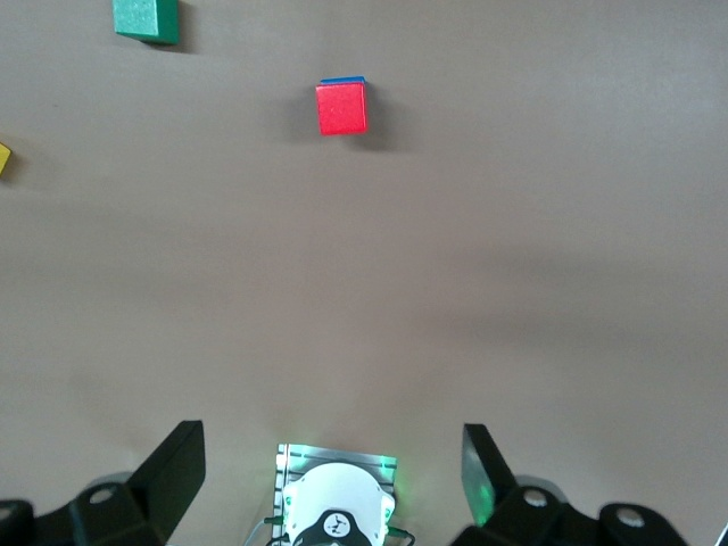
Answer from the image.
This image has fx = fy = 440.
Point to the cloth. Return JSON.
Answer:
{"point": null}
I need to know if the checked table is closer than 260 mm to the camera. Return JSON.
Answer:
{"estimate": null}
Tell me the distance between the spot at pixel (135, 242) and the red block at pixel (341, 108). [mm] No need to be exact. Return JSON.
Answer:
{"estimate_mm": 351}
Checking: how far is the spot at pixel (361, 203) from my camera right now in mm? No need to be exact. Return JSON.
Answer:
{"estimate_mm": 579}
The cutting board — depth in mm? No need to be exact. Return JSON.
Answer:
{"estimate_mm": null}
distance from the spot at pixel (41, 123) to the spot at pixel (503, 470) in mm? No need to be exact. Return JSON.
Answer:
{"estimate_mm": 674}
